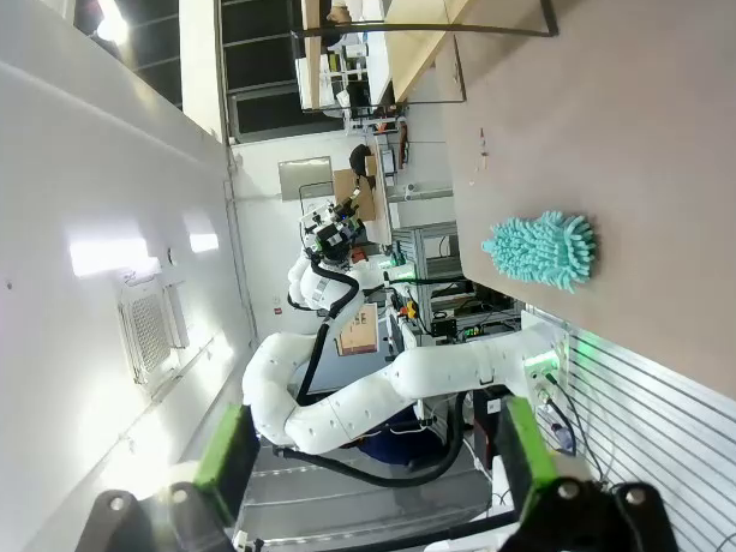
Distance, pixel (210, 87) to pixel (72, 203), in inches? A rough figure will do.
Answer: 119 inches
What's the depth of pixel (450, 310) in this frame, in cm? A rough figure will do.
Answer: 287 centimeters
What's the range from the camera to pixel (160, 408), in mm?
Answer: 2365 millimeters
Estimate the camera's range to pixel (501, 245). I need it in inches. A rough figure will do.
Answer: 30 inches
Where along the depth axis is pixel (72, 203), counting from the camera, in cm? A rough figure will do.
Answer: 187 centimeters
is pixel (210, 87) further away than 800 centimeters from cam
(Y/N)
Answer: N
